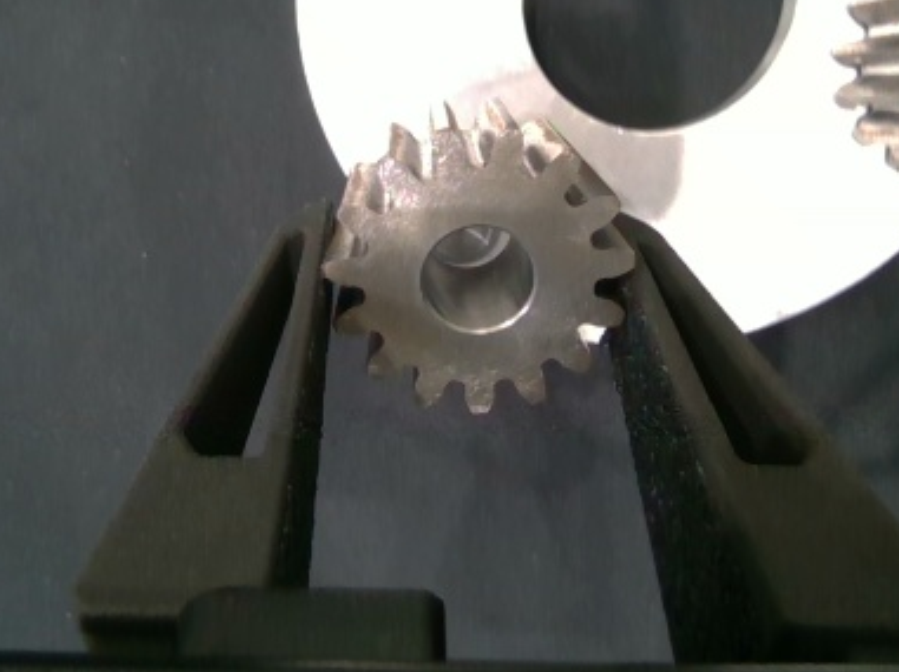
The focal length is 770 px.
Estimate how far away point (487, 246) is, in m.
0.12
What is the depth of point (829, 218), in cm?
15.2
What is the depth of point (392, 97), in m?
0.15
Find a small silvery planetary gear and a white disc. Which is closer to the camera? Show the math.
Small silvery planetary gear: pixel (473, 302), depth ≈ 11.0 cm
White disc: pixel (782, 206), depth ≈ 15.2 cm
Comparison: 11.0 < 15.2
Closer: small silvery planetary gear
